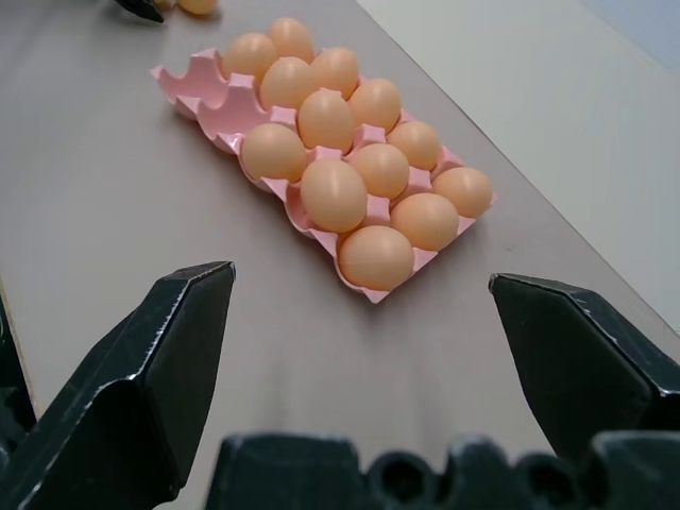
<question>What is the distance between the camera and point (x=342, y=301)? No need to be exact.</question>
<answer>The estimated depth of point (x=342, y=301) from the camera is 10 inches.</answer>
<question>Could you check which is nearer to the camera, point (x=375, y=203) or point (x=114, y=22)?</question>
<answer>Of point (x=375, y=203) and point (x=114, y=22), the one in front from the camera's view is point (x=375, y=203).</answer>
<question>How far back from the lens is point (x=418, y=131)? No need to be exact.</question>
<answer>The image puts point (x=418, y=131) at a depth of 12 inches.</answer>
<question>the depth at point (x=418, y=227)? No need to be exact.</question>
<answer>In this image, the depth of point (x=418, y=227) is roughly 10 inches.</answer>
